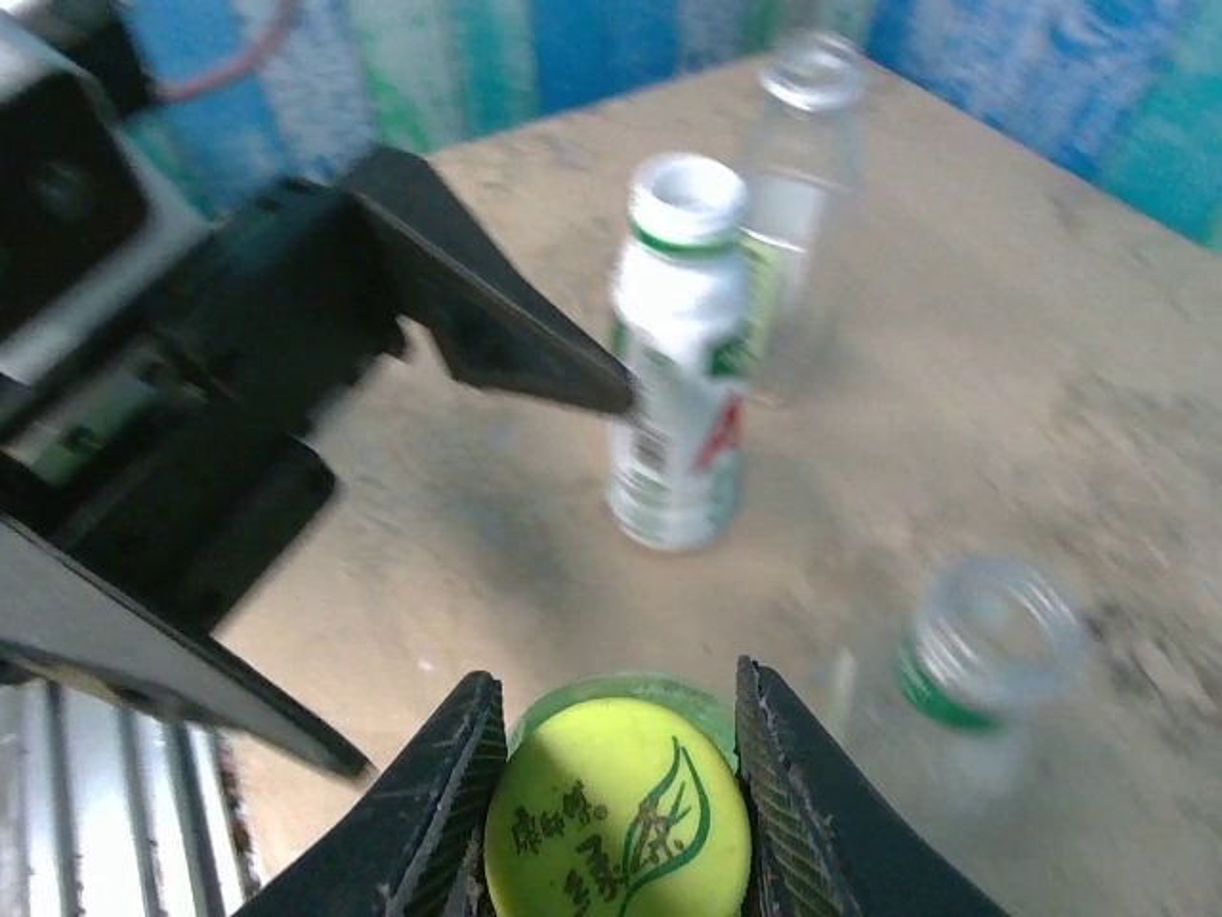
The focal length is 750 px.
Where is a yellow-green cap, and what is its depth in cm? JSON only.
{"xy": [617, 812], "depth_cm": 7.9}
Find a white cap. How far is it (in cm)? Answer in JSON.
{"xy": [690, 199], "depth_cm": 26.5}
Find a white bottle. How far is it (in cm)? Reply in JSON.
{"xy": [680, 287], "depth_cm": 26.8}
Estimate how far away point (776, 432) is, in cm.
44.6
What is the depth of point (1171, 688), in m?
0.344
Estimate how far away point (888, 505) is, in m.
0.412
